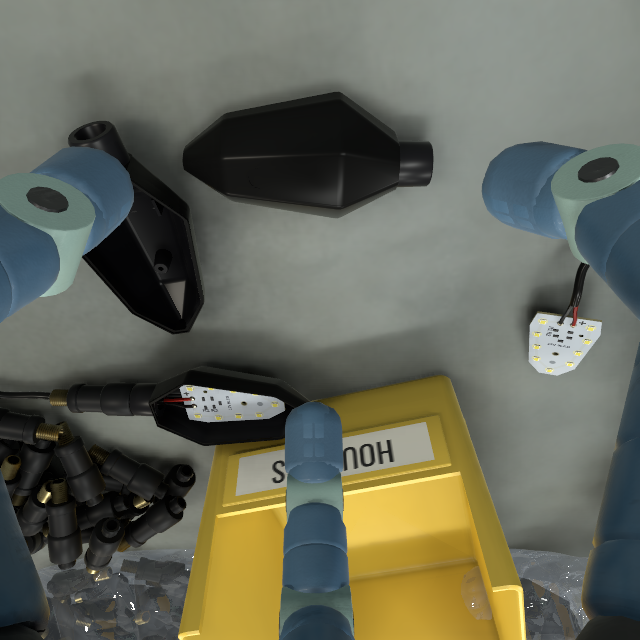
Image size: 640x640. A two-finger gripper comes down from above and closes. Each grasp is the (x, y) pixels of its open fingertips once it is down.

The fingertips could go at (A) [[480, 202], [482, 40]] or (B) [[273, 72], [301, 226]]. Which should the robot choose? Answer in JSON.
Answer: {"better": "B", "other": "misses"}

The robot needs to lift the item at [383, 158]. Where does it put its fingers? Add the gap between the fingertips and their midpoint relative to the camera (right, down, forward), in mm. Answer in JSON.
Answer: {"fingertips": [[293, 50], [316, 236]], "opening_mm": 78, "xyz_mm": [-6, -68, 217]}

